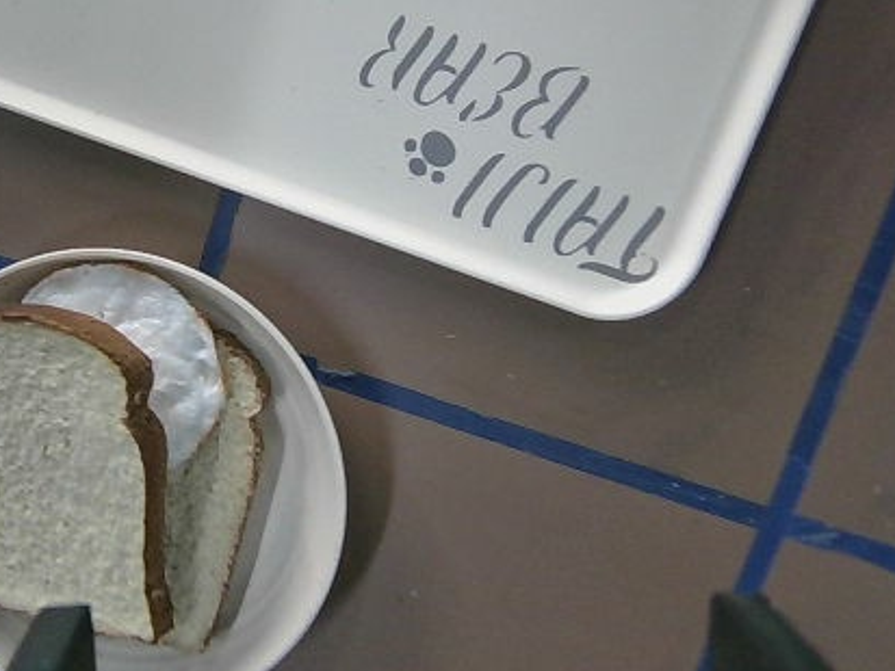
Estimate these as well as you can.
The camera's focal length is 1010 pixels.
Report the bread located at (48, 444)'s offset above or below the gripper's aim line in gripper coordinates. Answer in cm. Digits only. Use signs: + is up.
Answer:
-4.2
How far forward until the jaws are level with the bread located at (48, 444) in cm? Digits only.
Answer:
23.0
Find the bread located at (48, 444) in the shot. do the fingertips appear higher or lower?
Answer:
lower
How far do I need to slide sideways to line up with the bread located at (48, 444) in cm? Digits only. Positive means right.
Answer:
-11.9
